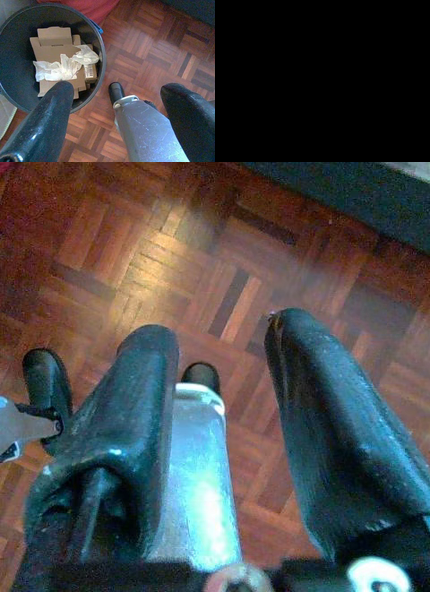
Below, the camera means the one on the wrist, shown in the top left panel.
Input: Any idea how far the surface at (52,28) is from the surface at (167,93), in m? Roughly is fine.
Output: Roughly 0.42 m in a straight line.
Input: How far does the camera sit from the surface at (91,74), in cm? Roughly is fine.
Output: Roughly 44 cm.
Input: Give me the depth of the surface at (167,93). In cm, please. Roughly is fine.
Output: It's about 9 cm away.
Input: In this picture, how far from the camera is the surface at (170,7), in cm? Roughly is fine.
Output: Its depth is about 64 cm.
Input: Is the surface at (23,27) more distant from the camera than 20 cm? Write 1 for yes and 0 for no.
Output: 1
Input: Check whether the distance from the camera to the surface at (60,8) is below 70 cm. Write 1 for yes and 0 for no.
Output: 1
